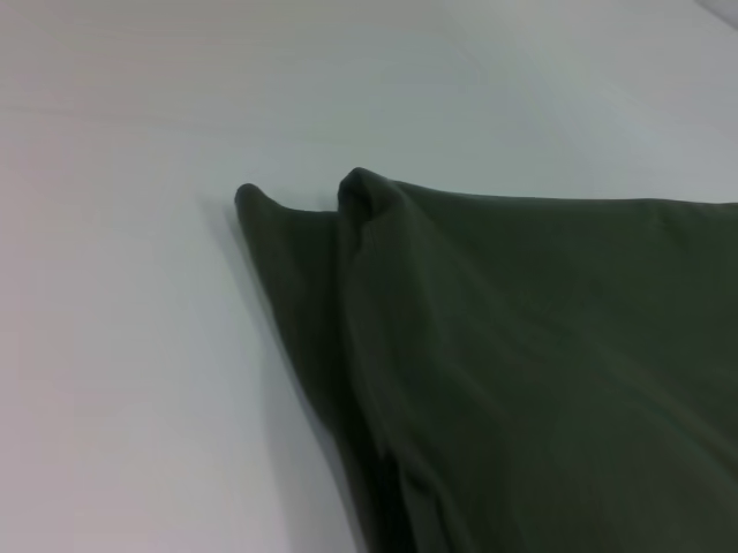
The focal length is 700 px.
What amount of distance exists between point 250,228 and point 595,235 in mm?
194

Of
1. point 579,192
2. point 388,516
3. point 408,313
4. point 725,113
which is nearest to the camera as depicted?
point 388,516

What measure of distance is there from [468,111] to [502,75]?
92 mm

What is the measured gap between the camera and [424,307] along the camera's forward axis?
0.809ft

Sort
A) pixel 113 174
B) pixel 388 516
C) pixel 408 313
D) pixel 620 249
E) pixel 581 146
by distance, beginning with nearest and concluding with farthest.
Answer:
pixel 388 516 < pixel 408 313 < pixel 113 174 < pixel 620 249 < pixel 581 146

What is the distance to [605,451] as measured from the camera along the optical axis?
0.247 m

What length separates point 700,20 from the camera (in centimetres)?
95.4

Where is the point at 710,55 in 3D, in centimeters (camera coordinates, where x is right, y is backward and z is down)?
(40.3, -81.7, -26.1)

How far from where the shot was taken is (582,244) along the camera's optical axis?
367 mm

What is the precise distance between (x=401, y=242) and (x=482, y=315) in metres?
0.047

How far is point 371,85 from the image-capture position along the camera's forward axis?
1.489ft

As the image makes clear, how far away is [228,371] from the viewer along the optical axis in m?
0.243

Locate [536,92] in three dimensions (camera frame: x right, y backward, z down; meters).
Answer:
(0.134, -0.541, -0.145)

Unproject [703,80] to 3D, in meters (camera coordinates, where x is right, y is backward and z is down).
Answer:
(0.351, -0.727, -0.207)

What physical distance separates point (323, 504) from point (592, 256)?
21.3 cm

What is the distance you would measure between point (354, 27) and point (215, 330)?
0.341m

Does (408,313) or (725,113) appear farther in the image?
(725,113)

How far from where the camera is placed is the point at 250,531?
0.663 ft

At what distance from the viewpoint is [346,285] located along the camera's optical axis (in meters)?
0.260

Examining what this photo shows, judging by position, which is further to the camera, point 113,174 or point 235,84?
point 235,84

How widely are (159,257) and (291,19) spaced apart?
0.935 ft

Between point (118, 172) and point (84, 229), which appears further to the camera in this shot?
point (118, 172)

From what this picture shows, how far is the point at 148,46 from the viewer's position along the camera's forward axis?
0.400 meters
